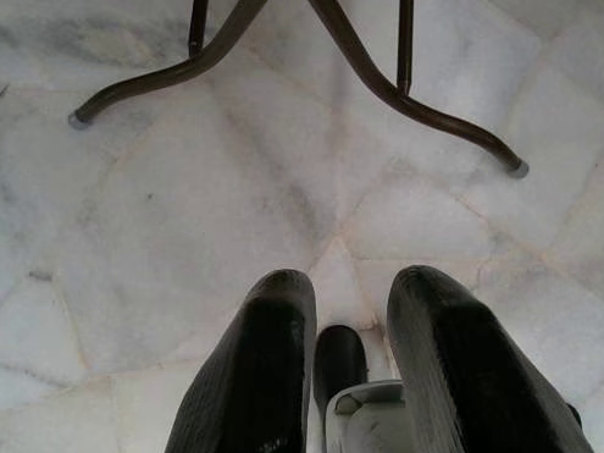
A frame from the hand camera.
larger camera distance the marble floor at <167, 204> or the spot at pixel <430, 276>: marble floor at <167, 204>
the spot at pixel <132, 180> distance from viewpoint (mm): 702
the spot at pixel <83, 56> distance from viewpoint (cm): 74.8
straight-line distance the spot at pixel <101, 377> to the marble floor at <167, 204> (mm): 245
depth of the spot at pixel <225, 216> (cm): 69.1
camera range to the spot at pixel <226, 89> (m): 0.734
